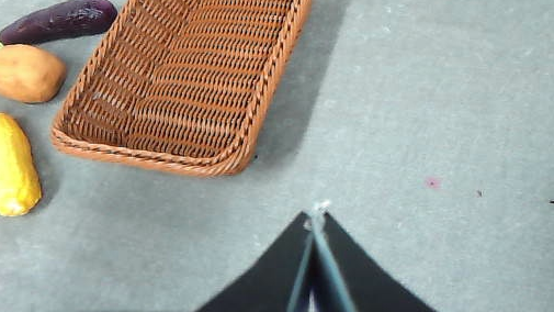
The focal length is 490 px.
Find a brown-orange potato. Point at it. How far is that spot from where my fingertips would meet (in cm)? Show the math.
Where the fingertips would meet: pixel (319, 221), depth ≈ 13.4 cm
Brown-orange potato: pixel (25, 74), depth ≈ 50.6 cm
Ahead = object depth - fingertip depth = 50.6 - 13.4 = 37.2 cm
Right of the fingertips ≈ -29.9 cm
Down from the fingertips ≈ -7.8 cm
Straight-line distance = sqrt(ahead^2 + right^2 + down^2) = sqrt(37.2^2 + (-29.9)^2 + (-7.8)^2) = 48.4 cm
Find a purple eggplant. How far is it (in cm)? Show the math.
Position in the image: (57, 21)
Edges: (54, 4), (59, 39)
Apparent size = sqrt((59 - 54)^2 + (39 - 4)^2) = 35 px
Physical size ≈ 3.9 cm
Depth = focal length * physical size / apparent size = 490 * 3.9 / 35 = 54.6 cm
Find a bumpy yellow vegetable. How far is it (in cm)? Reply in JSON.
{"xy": [8, 164], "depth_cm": 45.7}
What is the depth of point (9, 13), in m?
0.634
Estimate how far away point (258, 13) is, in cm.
53.7
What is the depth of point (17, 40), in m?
0.583
